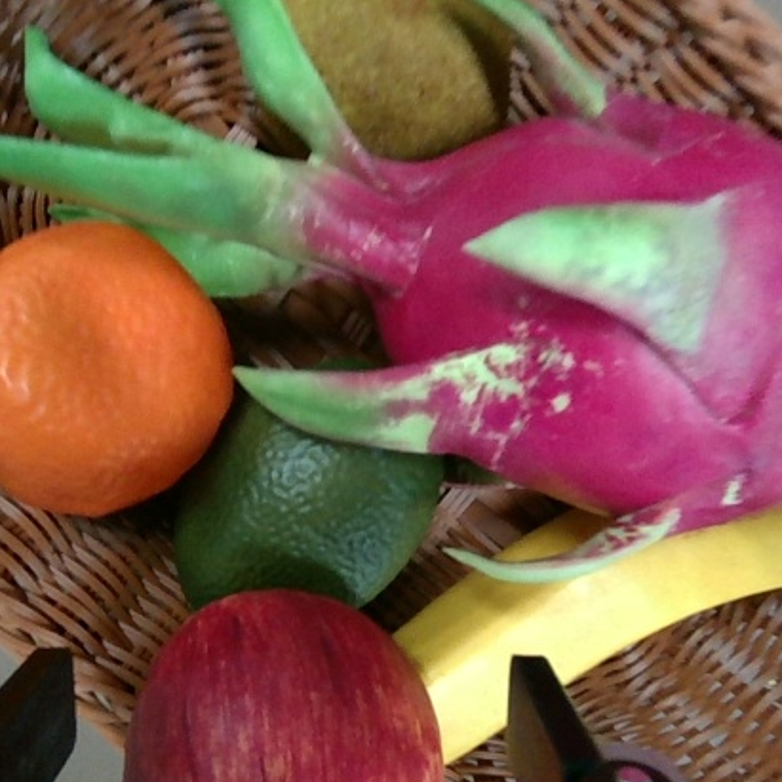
To push the orange tangerine at x=86, y=364 away from the red apple at x=286, y=735, which side of the orange tangerine at x=86, y=364 does my hand go on, right or left, from the camera's view?
right

To pass between the orange tangerine at x=86, y=364 and the brown kiwi at x=391, y=50 without going around either, which side of the orange tangerine at x=86, y=364 should the fingers skim past, right or left?
right

